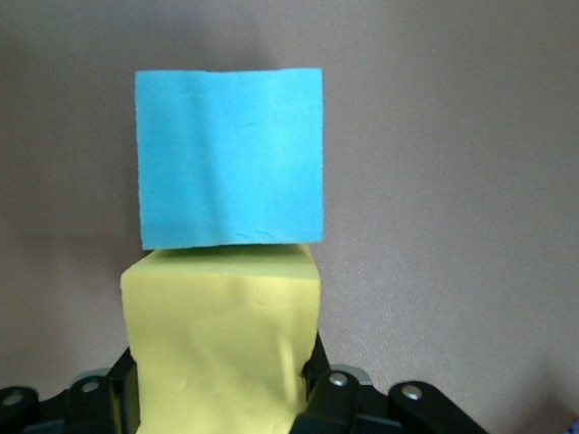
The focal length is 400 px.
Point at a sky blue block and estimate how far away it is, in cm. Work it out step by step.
Pixel: (230, 140)
Edge pixels: (138, 160), (322, 157)
Apparent span = sqrt((322 - 138)^2 + (160 - 157)^2) = 184 px
Physical span ≈ 6.1 cm
Depth = focal length * physical span / apparent span = 400 * 6.1 / 184 = 13.3 cm
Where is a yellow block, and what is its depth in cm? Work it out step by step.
Pixel: (222, 319)
Edge pixels: (130, 343), (314, 343)
Apparent span = 314 - 130 = 184 px
Physical span ≈ 6.0 cm
Depth = focal length * physical span / apparent span = 400 * 6.0 / 184 = 13.0 cm
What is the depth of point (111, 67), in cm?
18.4
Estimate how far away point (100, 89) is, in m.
0.185
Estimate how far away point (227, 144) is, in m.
0.132
